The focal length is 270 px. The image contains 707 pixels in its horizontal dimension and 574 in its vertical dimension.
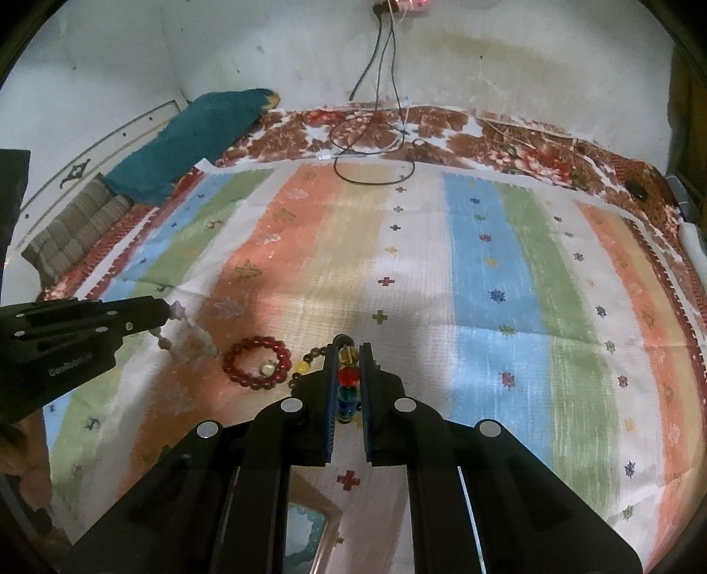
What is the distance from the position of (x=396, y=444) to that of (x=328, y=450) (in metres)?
0.02

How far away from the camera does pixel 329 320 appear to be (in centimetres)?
29.8

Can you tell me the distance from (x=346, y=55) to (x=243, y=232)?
716 mm

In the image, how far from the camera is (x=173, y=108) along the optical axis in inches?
30.47

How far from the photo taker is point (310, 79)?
2.389 feet

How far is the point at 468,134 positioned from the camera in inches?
24.61

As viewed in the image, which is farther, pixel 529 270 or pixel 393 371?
pixel 529 270

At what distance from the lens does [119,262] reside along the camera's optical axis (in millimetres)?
419

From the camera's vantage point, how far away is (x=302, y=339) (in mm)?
286

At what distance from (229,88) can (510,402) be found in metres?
1.25

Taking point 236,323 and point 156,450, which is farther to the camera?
point 236,323

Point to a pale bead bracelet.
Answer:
[186,327]

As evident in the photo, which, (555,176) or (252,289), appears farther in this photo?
(555,176)

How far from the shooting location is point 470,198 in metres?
0.45

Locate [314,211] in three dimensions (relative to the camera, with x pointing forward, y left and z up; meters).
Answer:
(0.444, 0.065, 0.131)

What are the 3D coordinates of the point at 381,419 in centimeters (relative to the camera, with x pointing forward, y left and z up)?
(7.4, -0.8, -3.9)

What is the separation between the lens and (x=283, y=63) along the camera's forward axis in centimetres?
69.1

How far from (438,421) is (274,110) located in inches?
41.93
